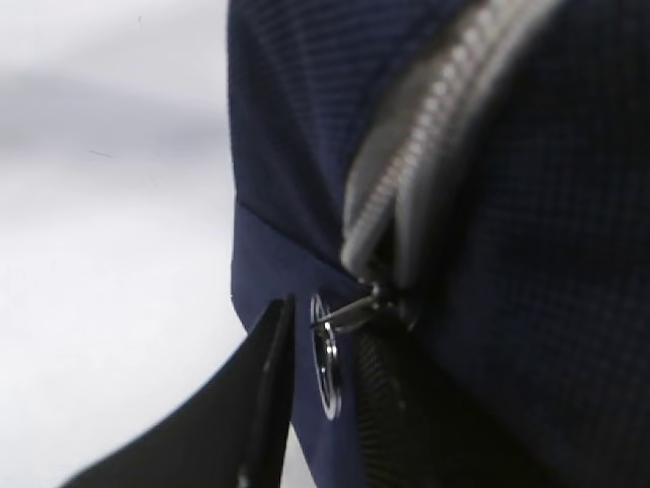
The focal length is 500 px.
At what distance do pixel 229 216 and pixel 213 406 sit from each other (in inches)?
6.92

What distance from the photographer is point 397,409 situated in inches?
2.89

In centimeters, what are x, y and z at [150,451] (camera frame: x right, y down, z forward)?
(-2.2, 2.8, 6.2)

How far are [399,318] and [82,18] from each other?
11.91 inches

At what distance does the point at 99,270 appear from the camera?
222mm

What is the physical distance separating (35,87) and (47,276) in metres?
0.120

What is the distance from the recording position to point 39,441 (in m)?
0.184

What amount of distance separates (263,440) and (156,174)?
0.210 m

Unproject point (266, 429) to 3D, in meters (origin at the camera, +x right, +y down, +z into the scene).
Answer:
(-0.008, 0.028, 0.068)

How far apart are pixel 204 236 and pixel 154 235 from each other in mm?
23

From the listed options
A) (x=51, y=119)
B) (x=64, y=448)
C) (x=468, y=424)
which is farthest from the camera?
(x=51, y=119)

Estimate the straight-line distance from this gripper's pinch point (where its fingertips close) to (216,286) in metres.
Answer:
0.114

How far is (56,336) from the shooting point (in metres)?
0.205

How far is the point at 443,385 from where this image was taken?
8.1 centimetres

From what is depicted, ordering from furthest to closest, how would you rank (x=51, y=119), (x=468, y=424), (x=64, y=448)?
(x=51, y=119) > (x=64, y=448) > (x=468, y=424)

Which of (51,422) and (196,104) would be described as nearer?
(51,422)

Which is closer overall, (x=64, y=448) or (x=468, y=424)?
(x=468, y=424)

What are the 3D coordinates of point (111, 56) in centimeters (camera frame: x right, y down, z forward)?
(-12.7, -9.9, 29.4)

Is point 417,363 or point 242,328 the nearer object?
point 417,363

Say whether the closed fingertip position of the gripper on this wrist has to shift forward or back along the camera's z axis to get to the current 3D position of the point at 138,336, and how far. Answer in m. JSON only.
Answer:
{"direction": "forward", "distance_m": 0.088}

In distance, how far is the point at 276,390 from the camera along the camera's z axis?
0.082 m

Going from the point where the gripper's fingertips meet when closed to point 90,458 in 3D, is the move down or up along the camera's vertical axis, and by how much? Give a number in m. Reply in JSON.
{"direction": "down", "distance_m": 0.059}

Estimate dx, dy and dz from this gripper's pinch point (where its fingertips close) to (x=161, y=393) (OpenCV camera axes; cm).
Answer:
(-6.4, 4.1, 7.7)

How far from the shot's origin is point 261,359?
0.287 feet

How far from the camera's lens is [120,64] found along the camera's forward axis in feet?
0.956

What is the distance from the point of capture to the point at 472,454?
0.202 feet

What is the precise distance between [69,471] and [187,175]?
137mm
